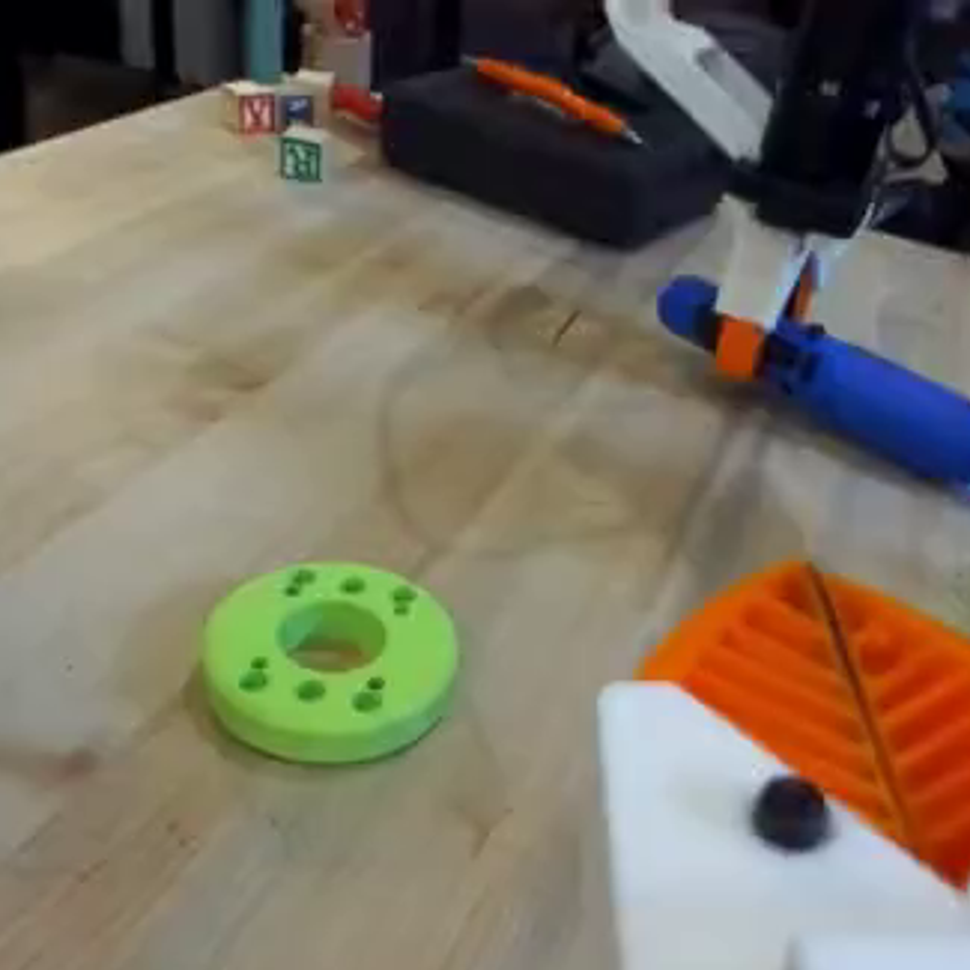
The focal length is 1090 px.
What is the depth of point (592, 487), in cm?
52.4
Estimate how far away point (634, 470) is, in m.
0.543
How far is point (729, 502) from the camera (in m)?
0.533
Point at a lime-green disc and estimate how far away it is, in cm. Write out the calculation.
Pixel: (332, 652)
Opposite edges: (204, 664), (458, 664)
Span in pixels = 458 − 204 = 254 px
Real span ≈ 8.6 cm
Depth = focal length × real span ÷ span in pixels = 1090 × 8.6 ÷ 254 = 36.9 cm
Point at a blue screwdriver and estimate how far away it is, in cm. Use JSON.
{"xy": [896, 413], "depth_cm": 57.9}
